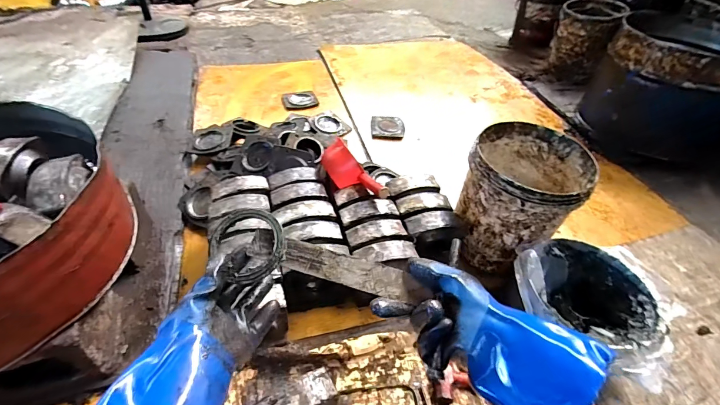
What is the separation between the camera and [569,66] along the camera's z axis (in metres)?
1.655

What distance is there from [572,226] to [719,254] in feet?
1.237

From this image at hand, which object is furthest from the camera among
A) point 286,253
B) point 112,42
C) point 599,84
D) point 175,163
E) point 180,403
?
point 112,42

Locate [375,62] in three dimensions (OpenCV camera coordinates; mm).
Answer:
(78, -702, 1813)

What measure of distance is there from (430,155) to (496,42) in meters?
1.189

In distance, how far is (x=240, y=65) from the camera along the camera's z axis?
175.7 cm

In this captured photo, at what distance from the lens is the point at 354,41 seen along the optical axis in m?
2.052

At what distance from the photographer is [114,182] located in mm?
734

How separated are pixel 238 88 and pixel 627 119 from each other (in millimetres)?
1531

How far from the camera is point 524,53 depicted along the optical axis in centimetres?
192.4

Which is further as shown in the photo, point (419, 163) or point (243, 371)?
point (419, 163)

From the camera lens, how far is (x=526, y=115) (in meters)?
1.526

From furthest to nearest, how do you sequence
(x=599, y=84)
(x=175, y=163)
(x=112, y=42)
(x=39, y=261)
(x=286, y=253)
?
(x=112, y=42) > (x=599, y=84) > (x=175, y=163) > (x=39, y=261) > (x=286, y=253)

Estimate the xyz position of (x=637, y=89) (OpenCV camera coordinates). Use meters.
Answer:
(0.965, -0.393, 1.253)

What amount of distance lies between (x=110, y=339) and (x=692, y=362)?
130.3cm

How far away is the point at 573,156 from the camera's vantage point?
3.091 ft

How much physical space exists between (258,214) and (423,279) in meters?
0.210

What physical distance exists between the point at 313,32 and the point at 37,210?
1856 millimetres

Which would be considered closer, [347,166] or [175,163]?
[347,166]

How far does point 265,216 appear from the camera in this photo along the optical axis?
43.0 cm

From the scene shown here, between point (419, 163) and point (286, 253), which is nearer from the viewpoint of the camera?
point (286, 253)

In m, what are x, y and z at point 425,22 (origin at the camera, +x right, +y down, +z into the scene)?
(0.409, -1.131, 2.270)

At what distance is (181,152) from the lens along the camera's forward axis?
49.81 inches
